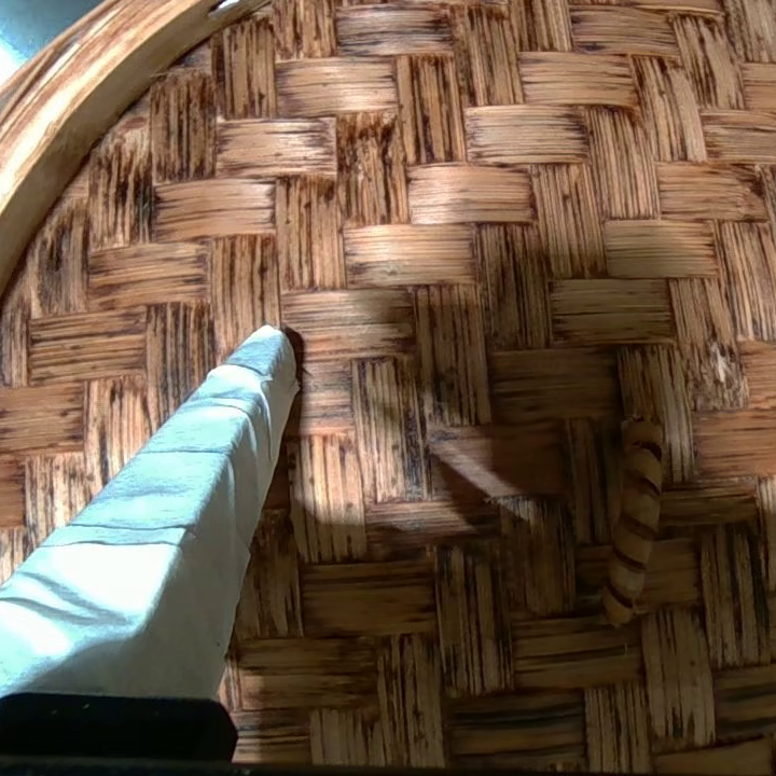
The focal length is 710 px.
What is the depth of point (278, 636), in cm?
12.8
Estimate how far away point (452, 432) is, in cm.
13.3
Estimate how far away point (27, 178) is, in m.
0.127
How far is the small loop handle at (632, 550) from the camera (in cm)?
13.6
